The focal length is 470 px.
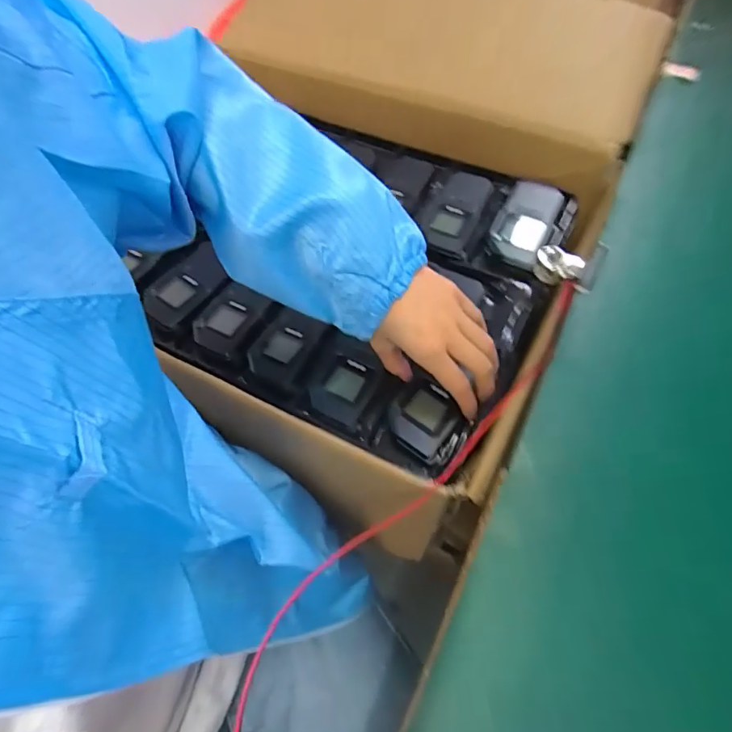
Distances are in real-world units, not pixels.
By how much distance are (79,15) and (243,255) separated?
0.161 metres

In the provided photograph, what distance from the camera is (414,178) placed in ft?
1.717

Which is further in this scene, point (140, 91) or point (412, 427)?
point (412, 427)

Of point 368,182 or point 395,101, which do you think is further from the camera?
point 395,101

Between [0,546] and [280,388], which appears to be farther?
[280,388]

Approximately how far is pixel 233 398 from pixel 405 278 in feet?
0.581

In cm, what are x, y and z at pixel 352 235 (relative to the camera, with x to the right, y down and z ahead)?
(-0.9, -9.3, 32.8)

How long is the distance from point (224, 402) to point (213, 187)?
179 millimetres

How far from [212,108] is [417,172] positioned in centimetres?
27.6

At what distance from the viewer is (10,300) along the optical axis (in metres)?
0.176

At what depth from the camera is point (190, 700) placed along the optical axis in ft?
1.086

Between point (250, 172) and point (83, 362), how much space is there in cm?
17.7

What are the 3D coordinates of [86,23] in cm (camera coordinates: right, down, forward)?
(-16.2, -19.9, 26.8)

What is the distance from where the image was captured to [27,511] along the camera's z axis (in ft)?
0.592

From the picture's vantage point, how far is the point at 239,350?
458 millimetres

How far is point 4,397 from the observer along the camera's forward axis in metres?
0.168

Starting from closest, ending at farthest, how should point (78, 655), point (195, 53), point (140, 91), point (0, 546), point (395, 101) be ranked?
point (0, 546) < point (78, 655) < point (140, 91) < point (195, 53) < point (395, 101)

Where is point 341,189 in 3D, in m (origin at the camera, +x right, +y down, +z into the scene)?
(-0.017, -0.123, 0.322)

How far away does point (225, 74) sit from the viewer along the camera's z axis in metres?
0.332

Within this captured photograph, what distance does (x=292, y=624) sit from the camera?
1.245 ft

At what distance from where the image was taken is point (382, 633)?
1.436ft

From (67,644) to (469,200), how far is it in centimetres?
49.2

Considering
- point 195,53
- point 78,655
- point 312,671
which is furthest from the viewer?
point 312,671
